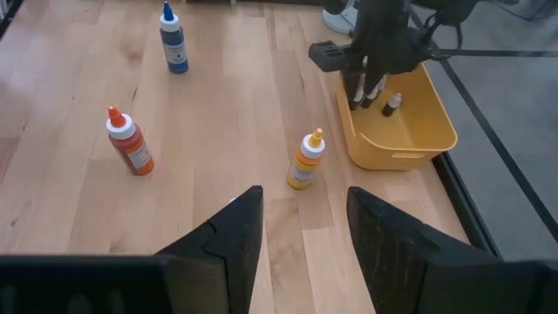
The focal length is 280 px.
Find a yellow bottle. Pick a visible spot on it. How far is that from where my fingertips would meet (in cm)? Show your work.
Where the fingertips would meet: at (305, 202), depth ~ 10.9 cm
Yellow bottle: at (307, 160), depth ~ 34.5 cm
Forward = object depth - fingertip depth = 34.5 - 10.9 = 23.6 cm
Right of the fingertips ~ 2.4 cm
Down from the fingertips ~ -1.2 cm
Total distance = sqrt(forward**2 + right**2 + down**2) = sqrt(23.6**2 + 2.4**2 + (-1.2)**2) = 23.8 cm
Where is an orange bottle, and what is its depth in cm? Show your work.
Location: (125, 133)
Opposite edges: (116, 148), (140, 131)
Apparent span = sqrt((140 - 116)**2 + (148 - 131)**2) = 29 px
Real span ~ 3.3 cm
Distance = focal length * real span / apparent span = 280 * 3.3 / 29 = 31.9 cm
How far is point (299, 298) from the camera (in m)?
0.331
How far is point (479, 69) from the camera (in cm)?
207.0
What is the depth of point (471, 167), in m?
1.548
